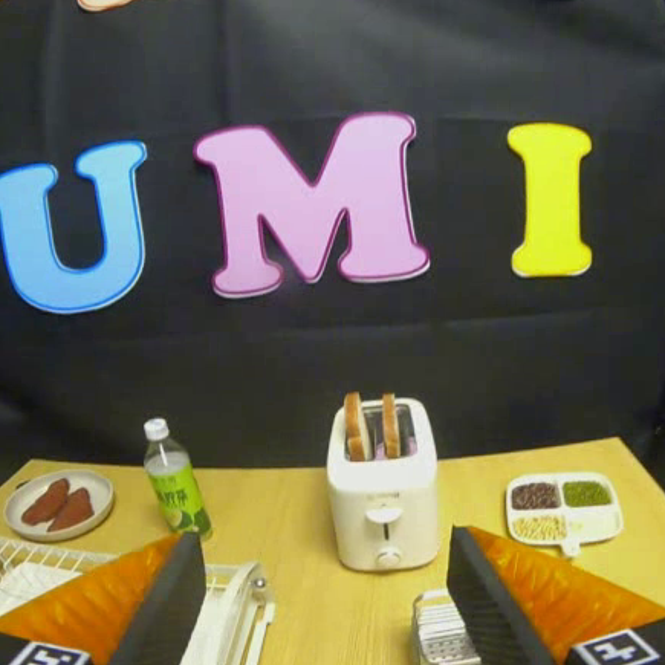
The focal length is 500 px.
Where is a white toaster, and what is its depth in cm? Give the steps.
Position in the image: (379, 493)
Endpoints: (328, 491), (436, 480)
Span in the image = sqrt((436 - 328)**2 + (491 - 480)**2) = 109 px
Physical span ~ 11.6 cm
Depth = focal length * physical span / span in the image = 500 * 11.6 / 109 = 53.2 cm
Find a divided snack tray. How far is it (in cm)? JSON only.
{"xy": [563, 523], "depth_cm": 55.7}
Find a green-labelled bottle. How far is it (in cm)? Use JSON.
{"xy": [168, 467], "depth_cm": 59.5}
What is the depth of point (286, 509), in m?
0.70
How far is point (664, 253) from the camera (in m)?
0.78
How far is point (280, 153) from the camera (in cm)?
73.6
